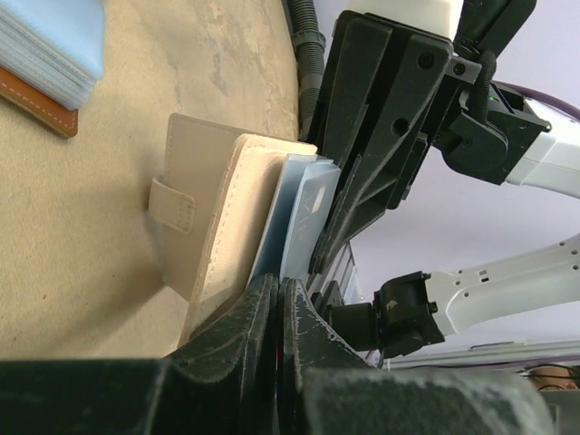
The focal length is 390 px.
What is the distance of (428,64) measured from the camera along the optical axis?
0.621 ft

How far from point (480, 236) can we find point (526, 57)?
1.040 ft

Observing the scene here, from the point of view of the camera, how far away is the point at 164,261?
0.781 feet

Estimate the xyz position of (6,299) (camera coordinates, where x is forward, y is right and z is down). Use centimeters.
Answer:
(15.3, -11.0, 3.2)

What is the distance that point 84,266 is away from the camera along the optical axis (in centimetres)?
19.0

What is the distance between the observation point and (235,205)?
0.394 feet

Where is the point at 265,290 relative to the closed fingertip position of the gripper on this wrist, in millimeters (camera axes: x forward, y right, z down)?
(-27, -3, -3)

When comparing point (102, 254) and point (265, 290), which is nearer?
point (265, 290)

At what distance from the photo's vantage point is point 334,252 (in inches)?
7.76

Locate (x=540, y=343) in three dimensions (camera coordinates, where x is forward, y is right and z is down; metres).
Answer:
(0.745, 0.489, 0.247)

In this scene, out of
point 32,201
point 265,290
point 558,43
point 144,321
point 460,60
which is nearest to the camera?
point 265,290

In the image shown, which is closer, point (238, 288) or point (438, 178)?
point (238, 288)

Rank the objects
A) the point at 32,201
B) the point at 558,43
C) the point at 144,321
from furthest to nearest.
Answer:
the point at 558,43 → the point at 144,321 → the point at 32,201

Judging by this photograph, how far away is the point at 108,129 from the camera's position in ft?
0.729

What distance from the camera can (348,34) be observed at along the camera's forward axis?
0.194 meters

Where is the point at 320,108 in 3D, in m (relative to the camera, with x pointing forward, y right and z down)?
(0.236, 0.018, -0.066)

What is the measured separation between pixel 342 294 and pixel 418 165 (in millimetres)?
467

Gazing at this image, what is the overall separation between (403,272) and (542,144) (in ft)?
1.744

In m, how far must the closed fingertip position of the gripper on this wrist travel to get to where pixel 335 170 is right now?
0.054

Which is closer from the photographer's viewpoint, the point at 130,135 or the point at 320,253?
the point at 320,253

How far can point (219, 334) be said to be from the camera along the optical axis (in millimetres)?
87

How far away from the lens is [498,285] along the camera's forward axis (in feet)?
1.400

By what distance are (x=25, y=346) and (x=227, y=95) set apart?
291 millimetres

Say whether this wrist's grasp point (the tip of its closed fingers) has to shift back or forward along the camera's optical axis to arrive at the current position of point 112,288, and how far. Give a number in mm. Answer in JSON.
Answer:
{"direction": "forward", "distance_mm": 56}

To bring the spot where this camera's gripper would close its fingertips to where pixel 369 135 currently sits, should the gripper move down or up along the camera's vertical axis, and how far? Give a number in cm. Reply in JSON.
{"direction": "up", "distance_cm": 6.7}

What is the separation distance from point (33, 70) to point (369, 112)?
0.503 ft

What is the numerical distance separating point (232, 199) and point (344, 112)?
104mm
